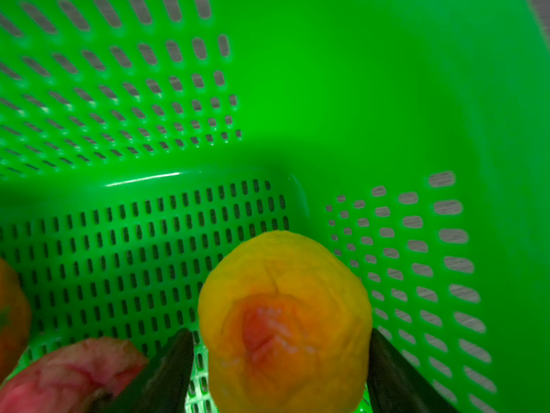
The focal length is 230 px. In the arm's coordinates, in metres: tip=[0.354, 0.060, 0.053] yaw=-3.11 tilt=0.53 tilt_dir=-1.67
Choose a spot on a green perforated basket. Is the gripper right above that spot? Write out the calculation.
Green perforated basket: at (502, 102)
Spot straight below the gripper: (284, 338)
Error right in the image ≈ 0.040 m
Error up in the image ≈ 0.067 m
Image right, in the arm's axes = (cos(yaw), sin(yaw)) = (cos(-3.11), sin(-3.11)) = (-1.000, -0.032)
Image up, in the arm's axes = (-sin(yaw), cos(yaw)) = (0.032, -1.000)
Move = error right * image right + error up * image up = 0.040 * (-1.000, -0.032) + 0.067 * (0.032, -1.000) = (-0.038, -0.068) m
Target = tip + move = (0.354, 0.060) + (-0.038, -0.068) = (0.316, -0.008) m
Length of the move = sqrt((-0.038)^2 + (-0.068)^2) = 0.078 m
Lined up (within 0.02 m)? 0.078 >= 0.02, so no
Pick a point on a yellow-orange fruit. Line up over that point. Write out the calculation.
Yellow-orange fruit: at (285, 313)
Spot straight below the gripper: (284, 338)
Error right in the image ≈ -0.001 m
Error up in the image ≈ 0.017 m
Image right, in the arm's axes = (cos(yaw), sin(yaw)) = (cos(-3.11), sin(-3.11)) = (-1.000, -0.032)
Image up, in the arm's axes = (-sin(yaw), cos(yaw)) = (0.032, -1.000)
Move = error right * image right + error up * image up = -0.001 * (-1.000, -0.032) + 0.017 * (0.032, -1.000) = (0.002, -0.017) m
Target = tip + move = (0.354, 0.060) + (0.002, -0.017) = (0.356, 0.043) m
Length of the move = sqrt(0.002^2 + (-0.017)^2) = 0.017 m
Lined up to begin with (within 0.02 m)? 0.017 < 0.02, so yes
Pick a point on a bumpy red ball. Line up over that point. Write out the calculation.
Bumpy red ball: at (67, 371)
Spot straight below the gripper: (284, 338)
Error right in the image ≈ -0.075 m
Error up in the image ≈ -0.005 m
Image right, in the arm's axes = (cos(yaw), sin(yaw)) = (cos(-3.11), sin(-3.11)) = (-1.000, -0.032)
Image up, in the arm's axes = (-sin(yaw), cos(yaw)) = (0.032, -1.000)
Move = error right * image right + error up * image up = -0.075 * (-1.000, -0.032) + (-0.005) * (0.032, -1.000) = (0.075, 0.007) m
Target = tip + move = (0.354, 0.060) + (0.075, 0.007) = (0.429, 0.067) m
Length of the move = sqrt(0.075^2 + 0.007^2) = 0.075 m
Lined up to begin with (within 0.02 m)? 0.075 >= 0.02, so no
